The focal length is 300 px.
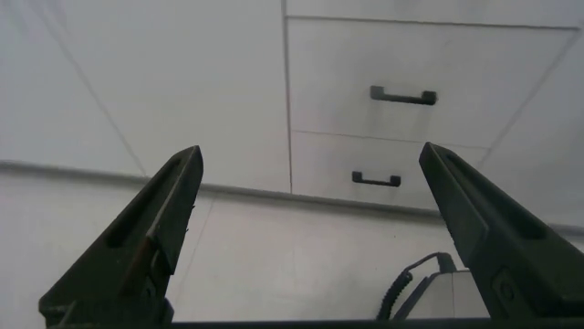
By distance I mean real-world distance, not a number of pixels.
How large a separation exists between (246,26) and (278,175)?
32.9 centimetres

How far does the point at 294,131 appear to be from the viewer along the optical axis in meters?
0.541

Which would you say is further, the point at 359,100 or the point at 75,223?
the point at 75,223

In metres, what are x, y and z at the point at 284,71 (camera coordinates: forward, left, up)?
(0.447, 0.008, 0.147)

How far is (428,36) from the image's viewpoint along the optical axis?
375mm

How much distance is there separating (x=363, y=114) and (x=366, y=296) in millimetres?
414

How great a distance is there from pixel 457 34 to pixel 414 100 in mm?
100

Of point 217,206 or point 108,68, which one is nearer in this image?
point 108,68

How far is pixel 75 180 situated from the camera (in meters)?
0.885

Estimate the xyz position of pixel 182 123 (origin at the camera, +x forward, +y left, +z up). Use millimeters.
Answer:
(575, 207, 88)

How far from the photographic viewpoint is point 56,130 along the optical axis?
655 mm

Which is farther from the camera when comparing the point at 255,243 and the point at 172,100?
the point at 255,243

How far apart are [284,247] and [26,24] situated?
63.4 centimetres

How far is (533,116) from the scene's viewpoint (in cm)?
45.0

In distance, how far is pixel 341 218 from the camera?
77.5 cm

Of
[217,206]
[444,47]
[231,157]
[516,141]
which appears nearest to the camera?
[444,47]

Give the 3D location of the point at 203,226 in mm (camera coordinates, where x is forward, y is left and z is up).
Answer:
(761, 223, -146)

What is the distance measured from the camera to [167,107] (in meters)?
0.544

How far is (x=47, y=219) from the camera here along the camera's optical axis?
0.804m

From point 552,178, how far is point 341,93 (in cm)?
45.3

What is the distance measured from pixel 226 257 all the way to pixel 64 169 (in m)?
0.616

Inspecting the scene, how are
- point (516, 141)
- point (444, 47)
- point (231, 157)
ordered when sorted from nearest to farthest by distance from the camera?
point (444, 47)
point (516, 141)
point (231, 157)

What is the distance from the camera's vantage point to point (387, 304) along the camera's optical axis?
0.597 meters
